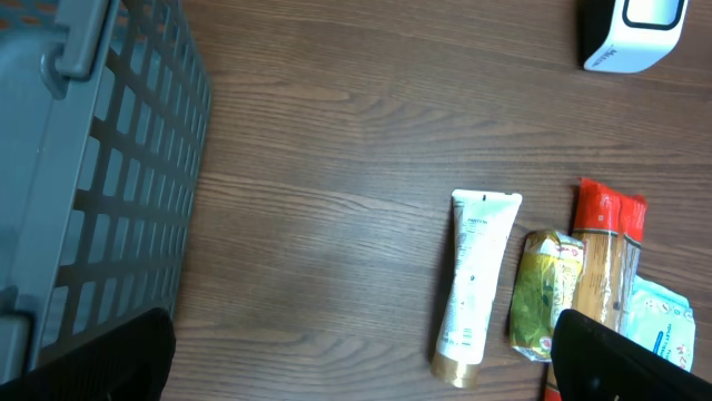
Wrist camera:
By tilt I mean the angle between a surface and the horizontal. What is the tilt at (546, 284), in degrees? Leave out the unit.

59

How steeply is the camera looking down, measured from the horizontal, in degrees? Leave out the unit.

81

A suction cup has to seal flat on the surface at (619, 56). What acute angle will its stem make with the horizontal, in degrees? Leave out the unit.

6

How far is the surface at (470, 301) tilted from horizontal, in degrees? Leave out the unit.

8

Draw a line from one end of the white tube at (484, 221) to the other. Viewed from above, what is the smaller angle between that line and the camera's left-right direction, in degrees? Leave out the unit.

72

